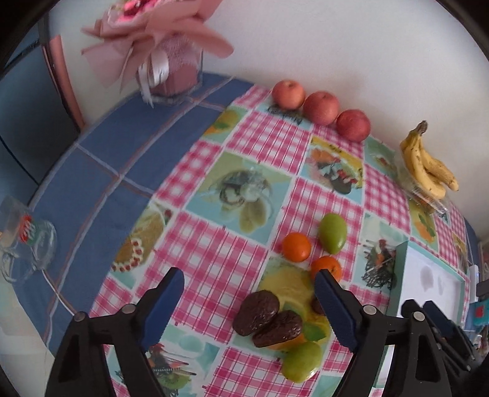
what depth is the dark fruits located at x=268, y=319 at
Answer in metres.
Estimated at 0.159 m.

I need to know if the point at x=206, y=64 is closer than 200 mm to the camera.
No

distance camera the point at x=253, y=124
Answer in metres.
Roughly 0.334 m.

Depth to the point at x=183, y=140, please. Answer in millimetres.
Roughly 304 mm from the viewpoint.

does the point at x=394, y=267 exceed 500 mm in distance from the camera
No

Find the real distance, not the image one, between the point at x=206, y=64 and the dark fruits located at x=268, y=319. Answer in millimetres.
Roughly 587 mm in a straight line.

